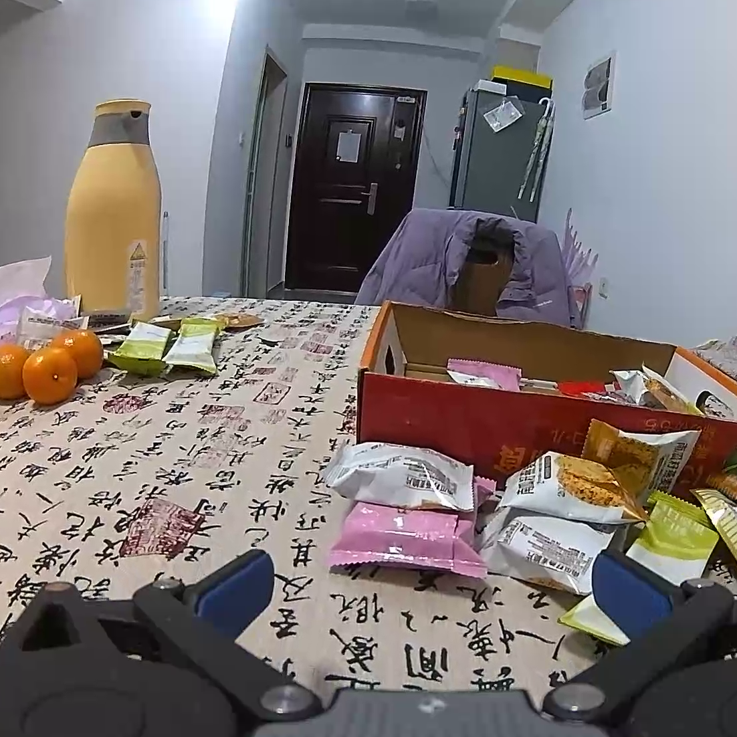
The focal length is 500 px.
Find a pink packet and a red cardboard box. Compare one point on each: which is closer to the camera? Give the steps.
Pink packet: at (513, 376), depth: about 47.8 cm
Red cardboard box: at (410, 403), depth: about 29.2 cm
Comparison: 29.2 < 47.8
Closer: red cardboard box
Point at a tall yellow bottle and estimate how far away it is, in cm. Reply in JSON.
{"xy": [112, 206], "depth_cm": 47.7}
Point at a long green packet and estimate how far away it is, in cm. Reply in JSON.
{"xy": [138, 354], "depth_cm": 41.2}
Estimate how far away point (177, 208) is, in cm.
233.3
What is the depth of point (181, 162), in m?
2.22
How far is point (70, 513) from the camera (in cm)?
22.7
